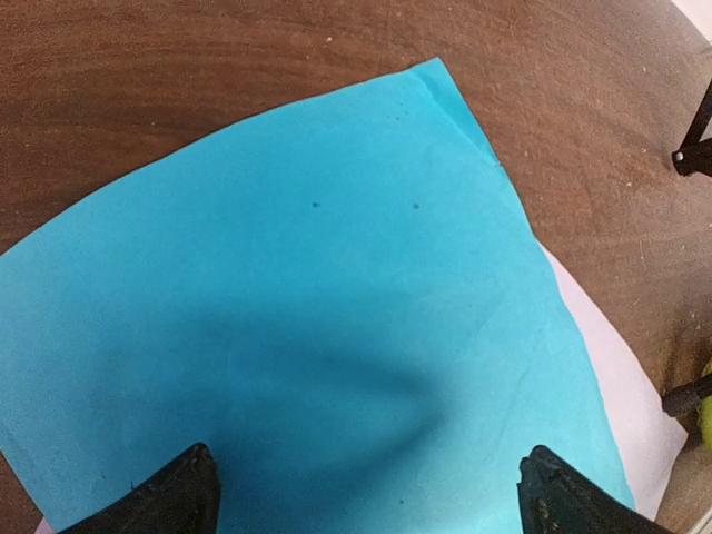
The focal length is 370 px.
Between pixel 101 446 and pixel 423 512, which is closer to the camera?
pixel 101 446

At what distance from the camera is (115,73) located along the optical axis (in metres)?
0.097

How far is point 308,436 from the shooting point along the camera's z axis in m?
0.104

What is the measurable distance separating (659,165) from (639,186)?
0.050 metres

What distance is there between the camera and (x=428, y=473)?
115 millimetres

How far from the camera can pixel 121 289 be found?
9.2 centimetres

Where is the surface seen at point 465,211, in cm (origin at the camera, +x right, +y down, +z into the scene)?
(3.7, -2.5, 13.4)

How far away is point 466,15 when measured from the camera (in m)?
0.154

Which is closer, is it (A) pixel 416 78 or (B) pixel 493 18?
(A) pixel 416 78

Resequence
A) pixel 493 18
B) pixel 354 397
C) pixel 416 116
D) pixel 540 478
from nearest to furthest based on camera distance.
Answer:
1. pixel 540 478
2. pixel 354 397
3. pixel 416 116
4. pixel 493 18

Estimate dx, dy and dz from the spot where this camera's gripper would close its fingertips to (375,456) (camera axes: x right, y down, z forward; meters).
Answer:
(0.002, 0.004, 0.017)

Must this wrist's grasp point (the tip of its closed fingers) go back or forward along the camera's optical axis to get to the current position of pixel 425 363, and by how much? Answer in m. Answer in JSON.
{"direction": "forward", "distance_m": 0.027}

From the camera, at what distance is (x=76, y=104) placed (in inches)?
3.58

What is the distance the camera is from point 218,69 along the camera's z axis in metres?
0.110

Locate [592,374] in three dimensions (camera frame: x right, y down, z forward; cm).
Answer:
(10.7, 4.5, 15.1)

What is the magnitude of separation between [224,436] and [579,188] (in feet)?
0.608

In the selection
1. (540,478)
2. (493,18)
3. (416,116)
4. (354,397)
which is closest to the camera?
(540,478)

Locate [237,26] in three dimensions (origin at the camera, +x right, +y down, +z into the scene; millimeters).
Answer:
(-48, -95, 113)

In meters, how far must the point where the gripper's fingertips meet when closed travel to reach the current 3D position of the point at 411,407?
0.029

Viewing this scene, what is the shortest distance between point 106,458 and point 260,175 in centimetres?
9.9

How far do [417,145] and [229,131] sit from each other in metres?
0.067

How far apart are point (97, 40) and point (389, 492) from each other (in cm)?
19.2

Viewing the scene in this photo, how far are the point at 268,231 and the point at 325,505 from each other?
0.284 feet

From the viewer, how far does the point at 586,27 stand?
202 mm

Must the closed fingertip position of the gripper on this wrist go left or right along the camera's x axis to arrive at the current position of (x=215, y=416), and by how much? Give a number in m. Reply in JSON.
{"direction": "left", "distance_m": 0.044}

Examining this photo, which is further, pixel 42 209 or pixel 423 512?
pixel 423 512

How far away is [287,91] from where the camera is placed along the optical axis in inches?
4.62
